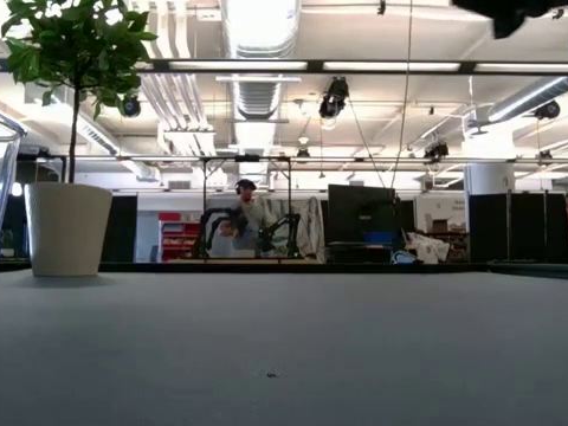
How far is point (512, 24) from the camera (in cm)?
48.2
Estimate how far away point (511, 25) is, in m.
0.482
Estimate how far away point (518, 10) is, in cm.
46.8
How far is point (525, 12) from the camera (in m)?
0.478
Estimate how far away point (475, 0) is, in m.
0.450
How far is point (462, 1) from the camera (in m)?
0.451
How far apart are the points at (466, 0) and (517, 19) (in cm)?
8.8
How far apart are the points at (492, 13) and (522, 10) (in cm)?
5.6
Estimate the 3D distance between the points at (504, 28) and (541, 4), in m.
0.051
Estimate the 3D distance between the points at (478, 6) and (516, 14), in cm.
7.6
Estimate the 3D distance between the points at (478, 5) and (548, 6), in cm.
7.1
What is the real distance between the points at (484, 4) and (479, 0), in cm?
0.7
